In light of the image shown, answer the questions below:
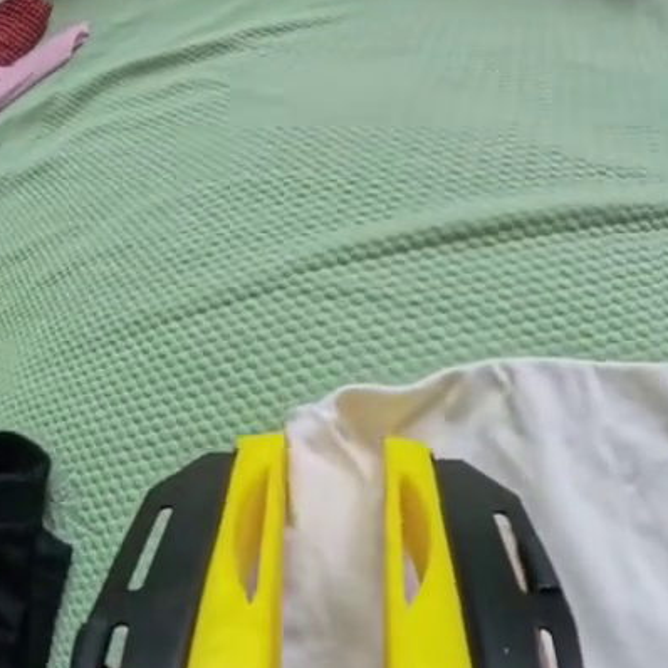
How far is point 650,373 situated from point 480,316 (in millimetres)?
72

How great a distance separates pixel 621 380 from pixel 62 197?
377 mm

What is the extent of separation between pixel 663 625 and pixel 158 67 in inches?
20.03

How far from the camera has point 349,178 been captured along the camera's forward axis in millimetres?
246

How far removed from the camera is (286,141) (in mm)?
275

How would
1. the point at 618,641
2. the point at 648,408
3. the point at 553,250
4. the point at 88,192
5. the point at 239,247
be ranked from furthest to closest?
the point at 88,192 > the point at 239,247 > the point at 553,250 > the point at 648,408 > the point at 618,641

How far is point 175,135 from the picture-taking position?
316 millimetres

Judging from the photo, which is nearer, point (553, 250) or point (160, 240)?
point (553, 250)

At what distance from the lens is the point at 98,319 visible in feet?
0.798

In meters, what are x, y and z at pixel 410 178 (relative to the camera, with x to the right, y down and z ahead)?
(0.038, -0.080, 0.236)

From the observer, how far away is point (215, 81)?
0.342 m

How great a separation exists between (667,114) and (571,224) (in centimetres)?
14.0

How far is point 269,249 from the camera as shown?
0.763ft

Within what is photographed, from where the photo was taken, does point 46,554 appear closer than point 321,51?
Yes

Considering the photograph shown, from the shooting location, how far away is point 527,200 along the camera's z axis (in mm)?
214

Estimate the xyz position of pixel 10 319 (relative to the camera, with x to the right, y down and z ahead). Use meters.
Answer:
(-0.219, -0.022, 0.283)

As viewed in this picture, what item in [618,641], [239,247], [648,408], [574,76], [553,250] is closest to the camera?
[618,641]

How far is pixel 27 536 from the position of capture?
0.538ft

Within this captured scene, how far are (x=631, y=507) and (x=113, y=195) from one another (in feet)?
1.112

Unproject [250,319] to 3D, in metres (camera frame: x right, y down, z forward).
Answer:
(-0.037, -0.007, 0.214)

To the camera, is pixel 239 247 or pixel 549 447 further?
pixel 239 247

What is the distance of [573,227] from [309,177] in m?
0.135

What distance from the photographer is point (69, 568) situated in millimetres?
176
